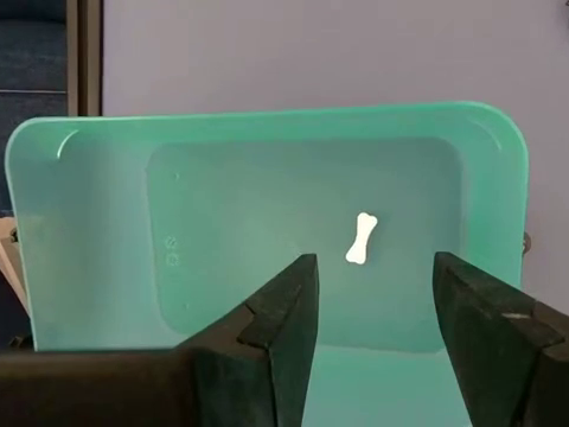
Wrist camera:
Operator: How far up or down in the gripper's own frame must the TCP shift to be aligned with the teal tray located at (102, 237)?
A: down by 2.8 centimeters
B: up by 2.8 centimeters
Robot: A: down by 2.8 centimeters
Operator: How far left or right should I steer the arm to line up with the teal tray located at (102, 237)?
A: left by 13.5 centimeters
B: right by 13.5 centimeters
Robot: A: left by 13.5 centimeters
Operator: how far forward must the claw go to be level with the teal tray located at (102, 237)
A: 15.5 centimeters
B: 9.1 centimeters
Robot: B: 9.1 centimeters
